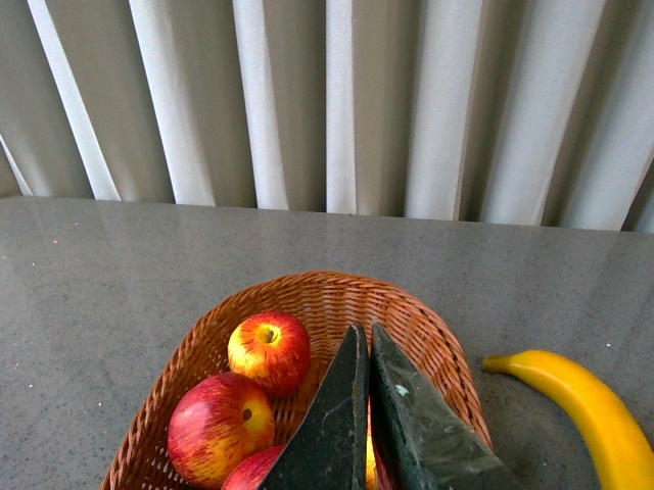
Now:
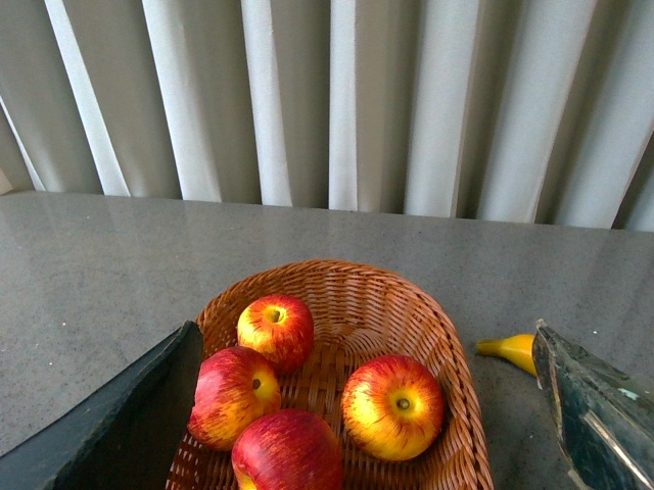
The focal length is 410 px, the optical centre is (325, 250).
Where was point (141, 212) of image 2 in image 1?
[132, 218]
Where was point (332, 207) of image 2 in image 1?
[330, 211]
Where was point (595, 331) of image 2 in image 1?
[608, 343]
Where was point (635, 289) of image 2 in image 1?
[648, 297]
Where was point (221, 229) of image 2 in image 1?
[214, 235]
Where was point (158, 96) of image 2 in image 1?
[148, 97]
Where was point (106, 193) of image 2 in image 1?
[96, 197]
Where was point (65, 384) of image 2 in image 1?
[46, 408]
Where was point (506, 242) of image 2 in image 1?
[511, 247]
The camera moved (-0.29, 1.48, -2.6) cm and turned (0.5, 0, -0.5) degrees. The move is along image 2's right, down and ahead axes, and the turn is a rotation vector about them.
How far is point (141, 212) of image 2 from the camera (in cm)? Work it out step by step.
In image 1: (132, 218)
Lens distortion: small
Corrected for the turn = (132, 218) rotated by (-0.5, 0, 0.5) degrees = (132, 220)
Disparity in x = 132 - 141 = -9 px, too small to triangulate
Depth: about 71.1 cm
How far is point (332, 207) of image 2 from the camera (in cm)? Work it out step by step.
In image 1: (330, 211)
Lens distortion: small
Corrected for the turn = (330, 211) rotated by (-0.5, 0, 0.5) degrees = (330, 215)
Disparity in y = 215 - 207 = 8 px, too small to triangulate
Depth: about 71.3 cm
